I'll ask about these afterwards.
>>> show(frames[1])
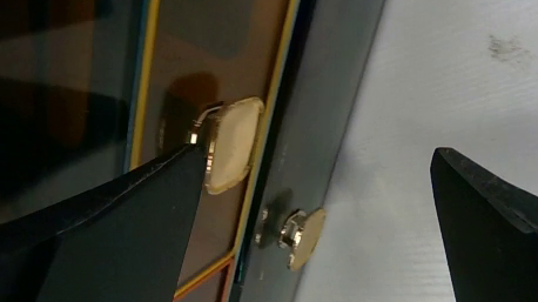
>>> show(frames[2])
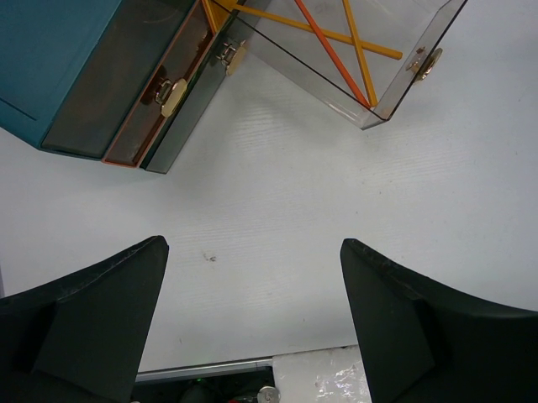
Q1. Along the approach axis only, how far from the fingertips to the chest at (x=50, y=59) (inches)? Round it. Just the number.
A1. 4

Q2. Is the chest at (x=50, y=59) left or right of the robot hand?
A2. left

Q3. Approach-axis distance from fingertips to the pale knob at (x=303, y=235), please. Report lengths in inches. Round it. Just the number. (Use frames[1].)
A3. 1

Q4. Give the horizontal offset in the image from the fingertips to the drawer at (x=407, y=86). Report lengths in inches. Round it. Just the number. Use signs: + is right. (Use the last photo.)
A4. 5

